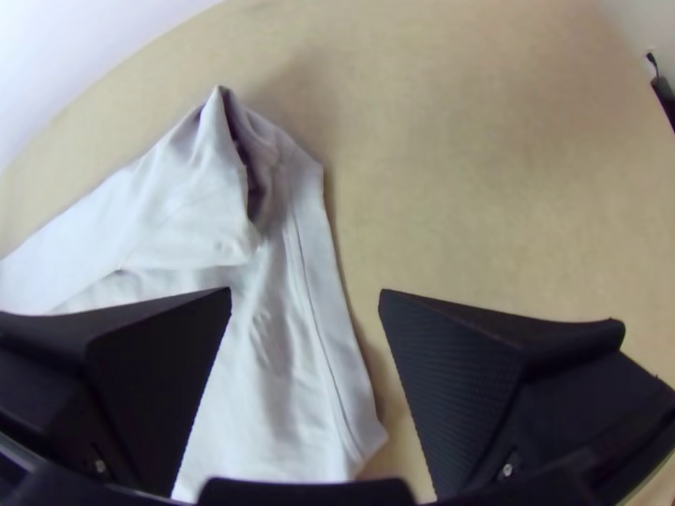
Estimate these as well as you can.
nearer the camera, point (172, 200) or the shirt located at (261, 375):
point (172, 200)
point (162, 290) observed depth (inches):
8.4
point (524, 275) camera depth (inches):
6.6
point (210, 403)/point (444, 357) closer to camera:
point (444, 357)
measured depth of point (536, 193) (inches):
6.6
